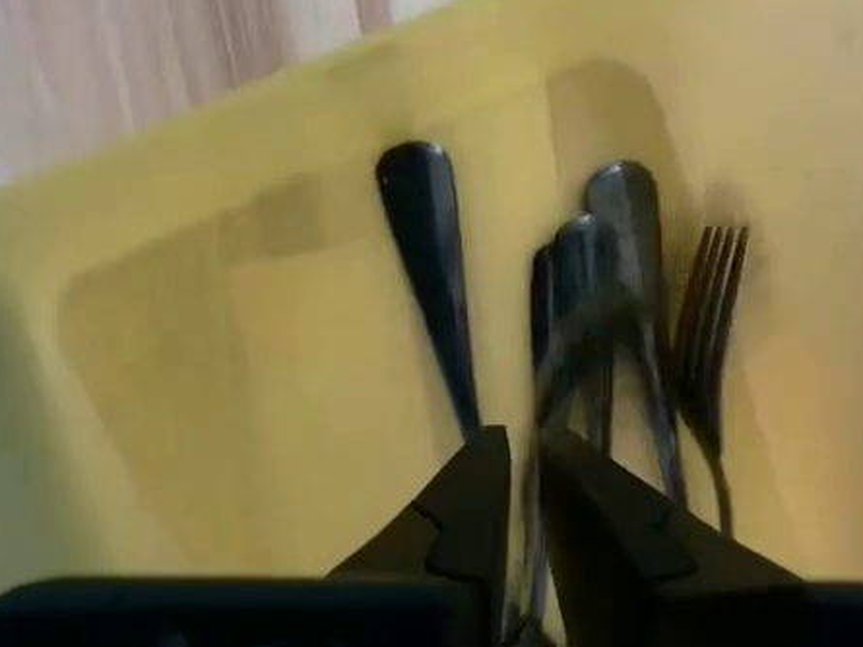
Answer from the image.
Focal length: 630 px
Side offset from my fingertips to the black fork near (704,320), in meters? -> 0.055 meters right
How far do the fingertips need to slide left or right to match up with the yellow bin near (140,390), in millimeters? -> 93 millimeters left
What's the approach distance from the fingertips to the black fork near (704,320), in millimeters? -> 68 millimeters
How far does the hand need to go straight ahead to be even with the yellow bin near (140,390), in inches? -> 1.9 inches
